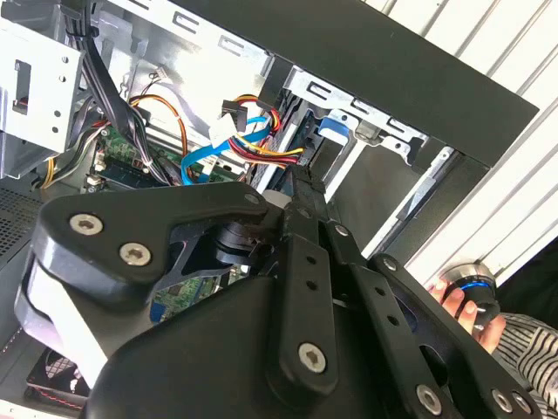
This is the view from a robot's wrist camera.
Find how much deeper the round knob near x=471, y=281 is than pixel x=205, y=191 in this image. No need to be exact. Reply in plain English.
Close to 0.34 metres.
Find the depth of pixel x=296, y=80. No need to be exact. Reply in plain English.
About 0.17 metres.
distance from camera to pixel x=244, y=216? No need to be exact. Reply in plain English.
It's 0.11 metres away.
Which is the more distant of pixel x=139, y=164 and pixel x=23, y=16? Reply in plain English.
Probably pixel x=139, y=164.
